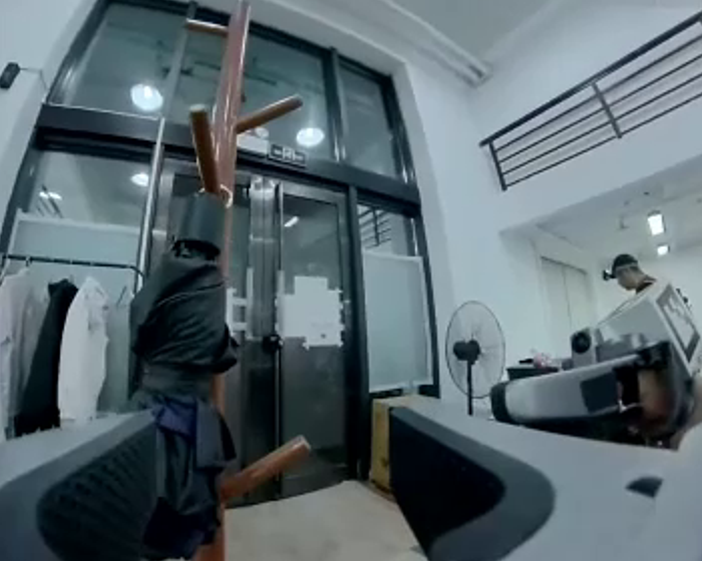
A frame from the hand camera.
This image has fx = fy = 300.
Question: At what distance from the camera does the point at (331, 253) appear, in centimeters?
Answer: 242.8 cm

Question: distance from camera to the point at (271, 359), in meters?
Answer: 1.973 m

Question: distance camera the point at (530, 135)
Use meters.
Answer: 3.414 m

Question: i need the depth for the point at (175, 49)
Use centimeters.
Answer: 193.7 cm

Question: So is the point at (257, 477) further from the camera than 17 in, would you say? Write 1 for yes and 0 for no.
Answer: 0

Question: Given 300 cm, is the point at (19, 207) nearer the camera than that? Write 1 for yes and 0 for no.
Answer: 1

